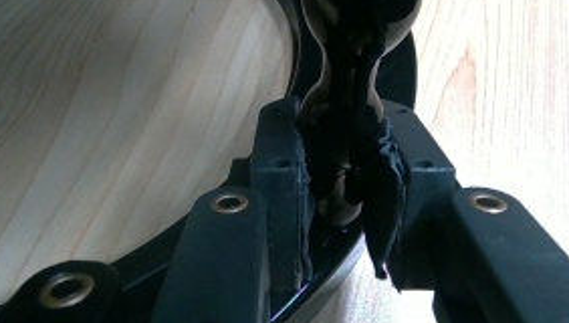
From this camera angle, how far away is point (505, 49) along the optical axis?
17.0 cm

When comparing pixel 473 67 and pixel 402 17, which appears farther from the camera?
pixel 473 67

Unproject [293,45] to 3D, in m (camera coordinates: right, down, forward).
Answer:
(0.004, -0.045, 0.170)

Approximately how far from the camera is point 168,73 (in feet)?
0.530

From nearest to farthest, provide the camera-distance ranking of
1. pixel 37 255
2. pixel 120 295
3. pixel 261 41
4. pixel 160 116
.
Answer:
pixel 120 295 < pixel 37 255 < pixel 160 116 < pixel 261 41

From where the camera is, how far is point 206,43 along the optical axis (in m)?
0.171

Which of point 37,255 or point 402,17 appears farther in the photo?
point 37,255

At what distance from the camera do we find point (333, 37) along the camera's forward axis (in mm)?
74

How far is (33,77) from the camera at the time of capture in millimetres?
161

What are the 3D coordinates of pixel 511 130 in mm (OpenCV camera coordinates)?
(78, -11, 146)

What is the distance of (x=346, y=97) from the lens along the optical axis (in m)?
0.082

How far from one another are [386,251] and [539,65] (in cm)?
12.5

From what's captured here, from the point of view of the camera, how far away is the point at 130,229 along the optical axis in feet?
0.416

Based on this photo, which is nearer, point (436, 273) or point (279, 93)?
point (436, 273)

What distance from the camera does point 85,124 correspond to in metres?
0.148

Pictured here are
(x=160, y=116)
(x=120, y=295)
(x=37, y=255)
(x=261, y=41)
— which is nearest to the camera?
(x=120, y=295)

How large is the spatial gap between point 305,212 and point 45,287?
4.5cm

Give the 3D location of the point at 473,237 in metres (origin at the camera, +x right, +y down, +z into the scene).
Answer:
(0.029, 0.012, 0.066)

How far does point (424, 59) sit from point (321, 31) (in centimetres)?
10.5

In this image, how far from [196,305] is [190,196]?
0.260ft

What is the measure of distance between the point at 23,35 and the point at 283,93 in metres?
0.107

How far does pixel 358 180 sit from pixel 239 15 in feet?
0.371

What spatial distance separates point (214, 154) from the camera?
141 mm
